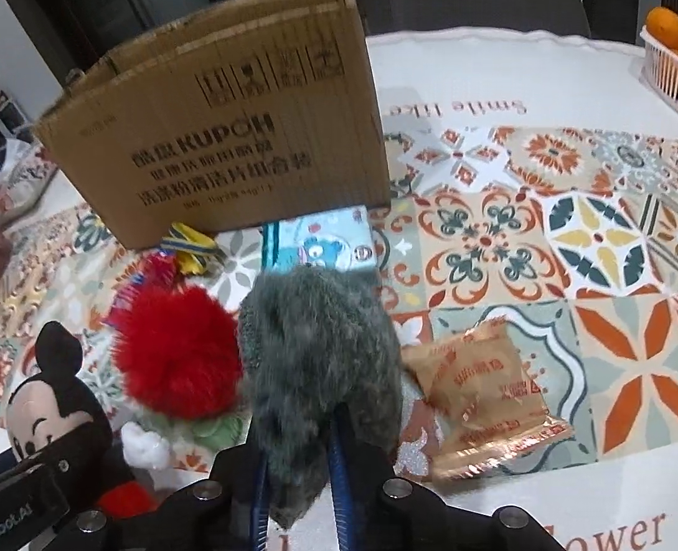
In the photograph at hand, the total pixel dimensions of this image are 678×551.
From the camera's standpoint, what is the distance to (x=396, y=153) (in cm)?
31.8

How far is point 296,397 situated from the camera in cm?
10.7

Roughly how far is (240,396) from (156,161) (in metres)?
0.165

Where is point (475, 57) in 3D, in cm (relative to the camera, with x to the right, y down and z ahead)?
(18.4, -28.7, 42.2)

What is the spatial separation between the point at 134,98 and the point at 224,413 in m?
0.199

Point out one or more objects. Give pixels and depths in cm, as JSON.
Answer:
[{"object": "grey-green furry plush", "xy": [324, 373], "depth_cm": 10.9}, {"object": "red fluffy pom-pom", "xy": [181, 355], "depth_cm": 16.9}, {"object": "snack packet", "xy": [480, 398], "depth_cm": 15.8}, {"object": "cardboard box", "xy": [231, 124], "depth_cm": 21.6}, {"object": "blue booklet", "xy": [330, 243], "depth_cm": 23.2}]

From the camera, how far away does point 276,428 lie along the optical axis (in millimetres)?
104

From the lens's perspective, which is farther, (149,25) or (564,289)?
(149,25)

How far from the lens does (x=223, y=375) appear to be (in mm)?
175

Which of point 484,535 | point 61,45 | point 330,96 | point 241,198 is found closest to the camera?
point 484,535

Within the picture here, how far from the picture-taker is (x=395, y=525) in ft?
0.223

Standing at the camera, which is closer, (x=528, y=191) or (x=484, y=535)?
(x=484, y=535)

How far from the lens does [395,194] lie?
11.32 inches

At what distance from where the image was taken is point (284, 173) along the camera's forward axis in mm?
250

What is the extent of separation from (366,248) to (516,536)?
0.593ft

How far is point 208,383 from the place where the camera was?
0.170m

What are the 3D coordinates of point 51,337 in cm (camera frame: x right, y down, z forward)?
(-14.8, 2.9, 15.7)

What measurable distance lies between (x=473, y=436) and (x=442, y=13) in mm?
623
